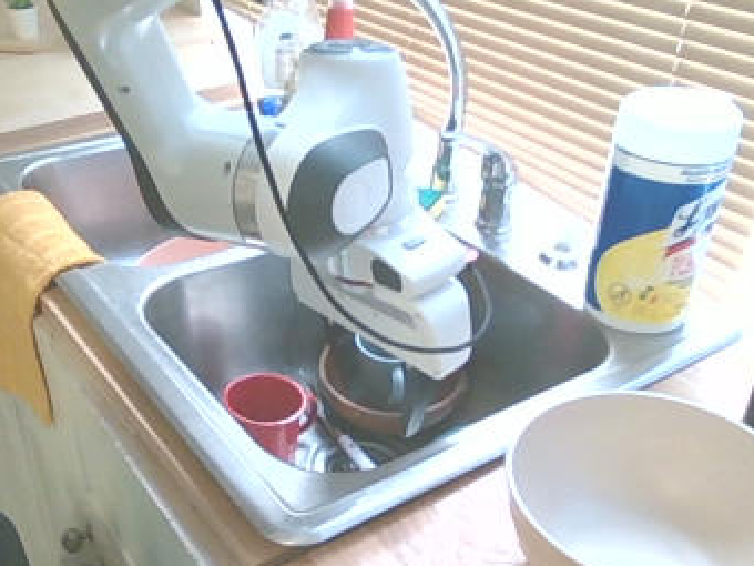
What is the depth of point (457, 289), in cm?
68.3
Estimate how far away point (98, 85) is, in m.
0.559
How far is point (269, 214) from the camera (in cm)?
58.2
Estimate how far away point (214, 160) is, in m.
0.599
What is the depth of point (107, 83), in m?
0.552
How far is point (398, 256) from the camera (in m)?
0.666
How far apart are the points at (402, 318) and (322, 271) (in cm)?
10.6
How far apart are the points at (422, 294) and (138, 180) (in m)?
0.229
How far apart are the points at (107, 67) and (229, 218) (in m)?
0.125
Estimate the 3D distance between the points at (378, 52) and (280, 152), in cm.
10.8
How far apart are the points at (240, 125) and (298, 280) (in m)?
0.232
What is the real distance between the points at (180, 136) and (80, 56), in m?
0.094
